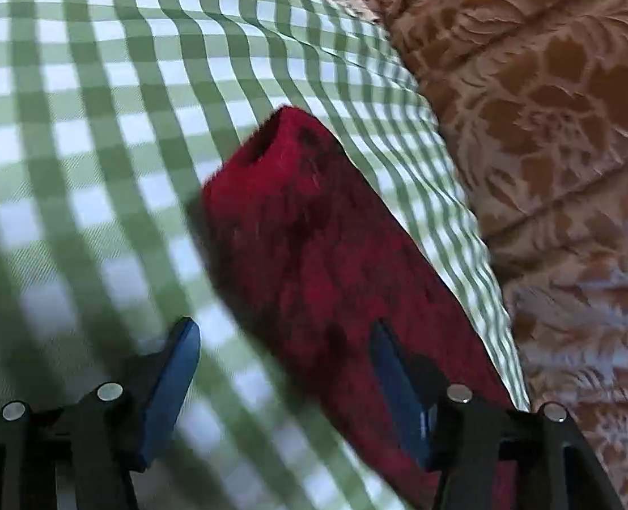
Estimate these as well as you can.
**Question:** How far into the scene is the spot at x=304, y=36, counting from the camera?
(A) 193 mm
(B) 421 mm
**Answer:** (A)

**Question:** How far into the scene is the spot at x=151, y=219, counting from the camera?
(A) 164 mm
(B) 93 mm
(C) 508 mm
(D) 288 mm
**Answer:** (B)

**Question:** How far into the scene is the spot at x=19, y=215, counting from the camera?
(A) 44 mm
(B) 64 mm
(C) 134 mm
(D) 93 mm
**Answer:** (B)

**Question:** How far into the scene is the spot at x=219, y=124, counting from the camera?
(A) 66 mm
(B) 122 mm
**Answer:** (B)

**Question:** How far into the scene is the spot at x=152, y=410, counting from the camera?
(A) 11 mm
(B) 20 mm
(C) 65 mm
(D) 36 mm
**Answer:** (C)

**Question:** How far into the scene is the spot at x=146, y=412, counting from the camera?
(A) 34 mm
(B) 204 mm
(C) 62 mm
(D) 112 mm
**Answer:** (C)

